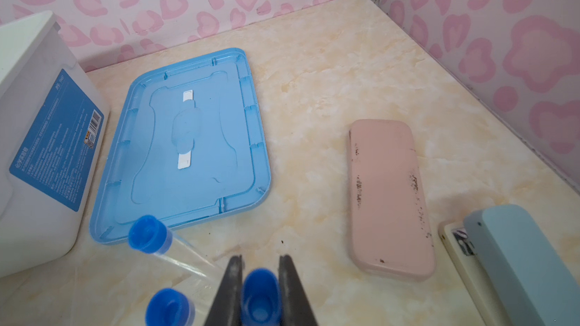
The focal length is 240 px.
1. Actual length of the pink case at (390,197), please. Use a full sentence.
The estimate for the length of the pink case at (390,197) is 161 mm.
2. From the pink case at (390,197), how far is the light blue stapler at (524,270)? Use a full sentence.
The real-world distance between the pink case at (390,197) and the light blue stapler at (524,270) is approximately 94 mm.
